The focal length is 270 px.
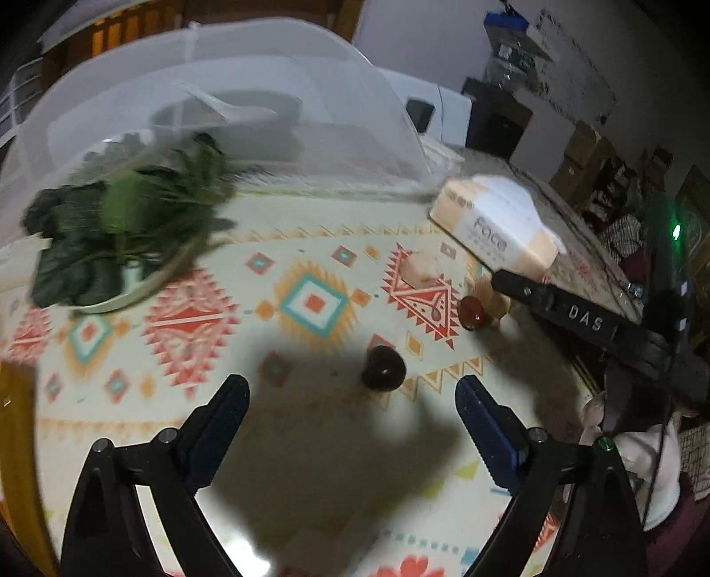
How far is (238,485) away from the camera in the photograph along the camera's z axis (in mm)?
113

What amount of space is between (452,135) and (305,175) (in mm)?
751

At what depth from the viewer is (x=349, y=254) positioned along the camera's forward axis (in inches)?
9.15

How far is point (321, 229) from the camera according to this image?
0.807ft

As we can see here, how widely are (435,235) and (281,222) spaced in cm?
16.2

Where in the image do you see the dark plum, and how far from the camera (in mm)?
(383, 368), 152 mm

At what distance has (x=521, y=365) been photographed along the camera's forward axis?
0.663 ft

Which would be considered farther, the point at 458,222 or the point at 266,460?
the point at 458,222

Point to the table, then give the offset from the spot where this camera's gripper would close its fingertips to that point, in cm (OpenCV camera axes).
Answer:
(311, 466), offset (-2.3, 5.6, -0.1)

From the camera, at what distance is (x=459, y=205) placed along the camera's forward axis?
25.3cm

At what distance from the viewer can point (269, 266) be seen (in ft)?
0.680

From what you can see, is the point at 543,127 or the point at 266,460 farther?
the point at 543,127

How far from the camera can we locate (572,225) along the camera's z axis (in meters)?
0.477

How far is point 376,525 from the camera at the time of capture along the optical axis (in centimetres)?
11.4

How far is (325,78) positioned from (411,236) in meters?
0.214

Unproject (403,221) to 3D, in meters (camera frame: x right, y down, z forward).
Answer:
(0.055, -0.086, 0.283)

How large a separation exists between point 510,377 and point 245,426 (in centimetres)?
19.9

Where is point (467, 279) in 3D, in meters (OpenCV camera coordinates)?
(0.111, -0.021, 0.250)

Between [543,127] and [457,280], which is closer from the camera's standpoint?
[457,280]
